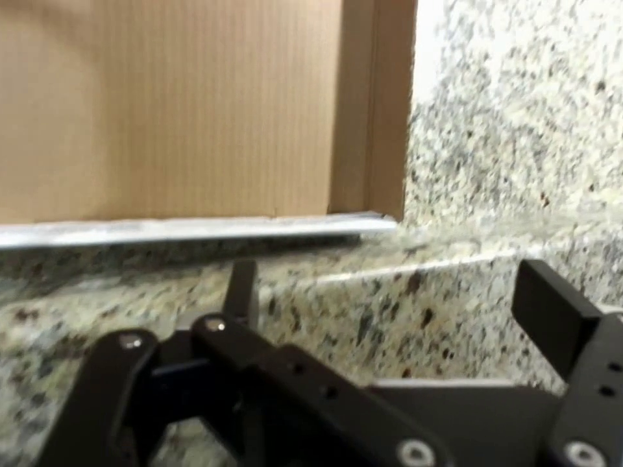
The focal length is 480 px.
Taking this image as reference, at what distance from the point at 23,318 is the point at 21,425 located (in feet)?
0.129

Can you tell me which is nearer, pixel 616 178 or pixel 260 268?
pixel 260 268

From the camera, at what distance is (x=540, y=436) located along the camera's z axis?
0.277ft

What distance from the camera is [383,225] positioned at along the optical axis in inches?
13.28

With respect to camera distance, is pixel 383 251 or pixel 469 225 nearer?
pixel 383 251

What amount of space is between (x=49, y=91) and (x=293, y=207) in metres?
0.168

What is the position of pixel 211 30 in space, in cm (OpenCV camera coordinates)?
(-6.4, -13.1, 30.5)

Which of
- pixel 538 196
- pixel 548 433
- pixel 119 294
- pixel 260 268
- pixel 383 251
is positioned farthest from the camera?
pixel 538 196

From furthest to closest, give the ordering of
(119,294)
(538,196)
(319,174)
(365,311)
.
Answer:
(538,196) > (319,174) > (365,311) > (119,294)

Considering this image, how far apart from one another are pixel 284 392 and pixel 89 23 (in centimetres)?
26.9

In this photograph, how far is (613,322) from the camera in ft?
0.399

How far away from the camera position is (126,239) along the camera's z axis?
260 mm

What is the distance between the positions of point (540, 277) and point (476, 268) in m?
0.136

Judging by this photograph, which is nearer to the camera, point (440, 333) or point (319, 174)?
point (440, 333)

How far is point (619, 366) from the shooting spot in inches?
3.73

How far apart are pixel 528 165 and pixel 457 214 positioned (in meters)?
0.100

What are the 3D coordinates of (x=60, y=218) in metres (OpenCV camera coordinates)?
(-0.147, -0.009, 0.277)

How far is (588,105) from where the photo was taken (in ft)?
1.611

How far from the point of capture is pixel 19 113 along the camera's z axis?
26.1 centimetres

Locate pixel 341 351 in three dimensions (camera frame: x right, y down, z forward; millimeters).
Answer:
(15, 59, 239)

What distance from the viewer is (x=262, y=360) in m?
0.095

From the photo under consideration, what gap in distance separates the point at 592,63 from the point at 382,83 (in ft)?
0.896

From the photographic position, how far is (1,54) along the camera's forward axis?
255mm
